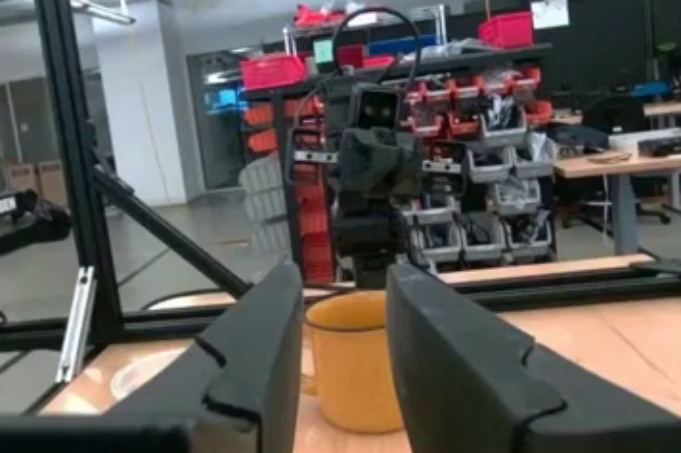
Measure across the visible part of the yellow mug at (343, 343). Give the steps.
Real size ≈ 12.5 cm
Edge pixels: (337, 294), (356, 431)
Apparent size = √((356 - 337)² + (431 - 294)²) = 138 px
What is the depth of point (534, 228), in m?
2.294
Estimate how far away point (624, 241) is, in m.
2.567
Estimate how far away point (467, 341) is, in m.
0.075
